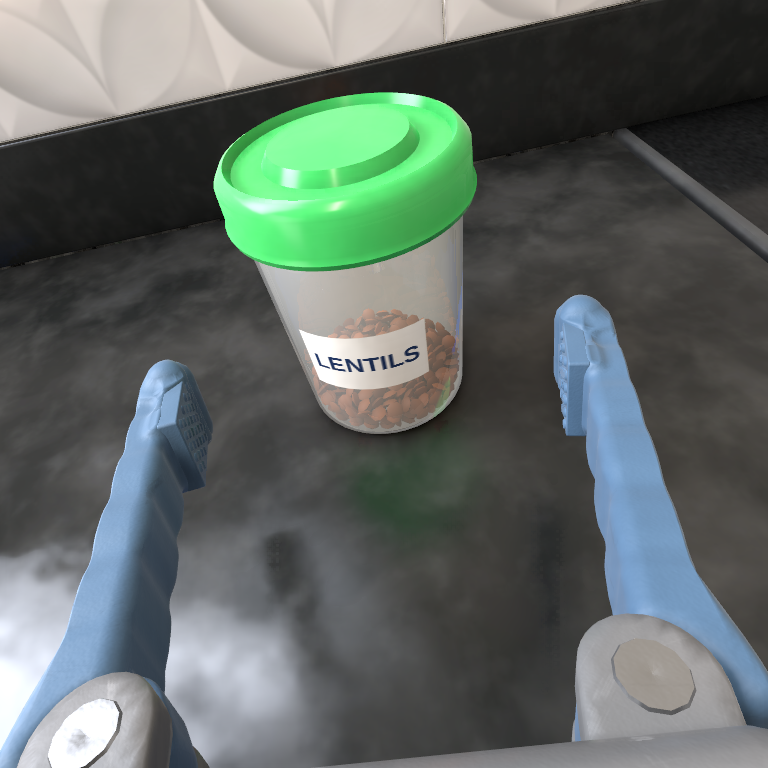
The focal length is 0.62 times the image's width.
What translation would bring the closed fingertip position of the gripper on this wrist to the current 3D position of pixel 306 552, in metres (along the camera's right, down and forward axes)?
(-0.028, 0.074, 0.021)

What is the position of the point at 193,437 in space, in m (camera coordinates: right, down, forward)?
(-0.060, 0.017, 0.155)

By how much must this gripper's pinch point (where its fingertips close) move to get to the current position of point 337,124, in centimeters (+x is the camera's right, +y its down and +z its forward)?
(-1.3, -8.3, -0.8)

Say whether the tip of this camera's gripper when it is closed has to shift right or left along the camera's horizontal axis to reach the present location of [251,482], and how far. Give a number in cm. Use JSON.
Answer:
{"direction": "left", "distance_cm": 5.7}

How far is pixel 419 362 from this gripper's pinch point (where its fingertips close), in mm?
25

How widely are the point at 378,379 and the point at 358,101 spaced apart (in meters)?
0.11

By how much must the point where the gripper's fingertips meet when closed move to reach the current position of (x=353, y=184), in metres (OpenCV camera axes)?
(-0.006, -0.054, -0.029)

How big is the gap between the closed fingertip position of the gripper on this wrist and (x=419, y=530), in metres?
0.07

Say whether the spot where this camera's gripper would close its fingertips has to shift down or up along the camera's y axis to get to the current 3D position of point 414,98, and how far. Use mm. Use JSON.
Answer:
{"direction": "up", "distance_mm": 99}

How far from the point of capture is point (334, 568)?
0.19 metres

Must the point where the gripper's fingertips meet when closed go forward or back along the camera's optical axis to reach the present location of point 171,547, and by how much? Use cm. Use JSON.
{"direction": "back", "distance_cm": 5.7}

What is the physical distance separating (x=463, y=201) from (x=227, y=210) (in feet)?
0.25

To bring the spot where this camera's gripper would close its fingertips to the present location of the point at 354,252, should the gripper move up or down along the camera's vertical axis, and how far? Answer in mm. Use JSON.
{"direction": "up", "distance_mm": 33}

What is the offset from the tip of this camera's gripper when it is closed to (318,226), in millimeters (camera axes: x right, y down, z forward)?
(-15, -39, -37)

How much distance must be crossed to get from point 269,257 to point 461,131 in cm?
7.3

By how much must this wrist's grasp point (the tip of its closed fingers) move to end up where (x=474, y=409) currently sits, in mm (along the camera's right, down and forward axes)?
(46, 18, 55)

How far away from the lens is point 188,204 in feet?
1.25

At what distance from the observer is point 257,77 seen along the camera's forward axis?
1.077ft

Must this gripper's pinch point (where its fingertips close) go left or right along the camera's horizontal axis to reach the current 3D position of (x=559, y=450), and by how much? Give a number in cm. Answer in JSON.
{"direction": "right", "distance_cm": 7.9}

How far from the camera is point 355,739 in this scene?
0.15 meters
